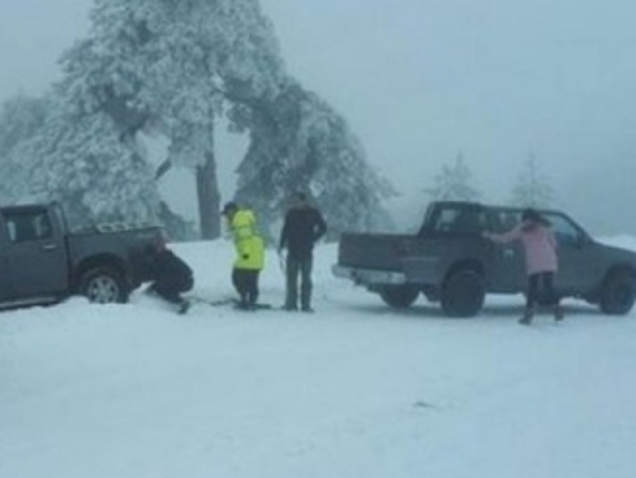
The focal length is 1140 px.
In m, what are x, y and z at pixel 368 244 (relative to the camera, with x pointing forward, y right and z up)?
(19.84, 0.85, -0.10)

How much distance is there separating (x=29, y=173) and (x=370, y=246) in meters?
20.0

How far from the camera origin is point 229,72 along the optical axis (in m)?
36.6

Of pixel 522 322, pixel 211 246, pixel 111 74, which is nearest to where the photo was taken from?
pixel 522 322

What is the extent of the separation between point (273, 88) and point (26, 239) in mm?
19895

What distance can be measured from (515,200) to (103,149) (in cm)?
3082

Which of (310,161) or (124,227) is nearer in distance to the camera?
(124,227)

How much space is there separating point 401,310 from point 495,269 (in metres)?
1.86

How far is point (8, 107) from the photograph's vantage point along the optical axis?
48995mm

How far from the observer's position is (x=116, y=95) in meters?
35.3

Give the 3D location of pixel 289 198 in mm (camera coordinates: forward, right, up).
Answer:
(38385, -971, 1358)

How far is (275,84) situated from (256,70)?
38.4 inches

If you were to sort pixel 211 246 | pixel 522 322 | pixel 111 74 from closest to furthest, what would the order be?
1. pixel 522 322
2. pixel 211 246
3. pixel 111 74

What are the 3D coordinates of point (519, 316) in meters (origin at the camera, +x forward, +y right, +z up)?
(20.39, 3.44, -1.33)

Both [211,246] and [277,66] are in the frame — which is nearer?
[211,246]

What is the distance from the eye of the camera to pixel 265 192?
3897 cm

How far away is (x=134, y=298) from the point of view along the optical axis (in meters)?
19.7

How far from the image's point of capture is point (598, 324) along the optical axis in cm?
1957

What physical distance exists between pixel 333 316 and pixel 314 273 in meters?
6.75

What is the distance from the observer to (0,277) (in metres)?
18.1

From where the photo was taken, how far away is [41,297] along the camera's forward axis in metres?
18.6

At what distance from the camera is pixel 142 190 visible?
3402 centimetres

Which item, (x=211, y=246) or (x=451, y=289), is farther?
(x=211, y=246)
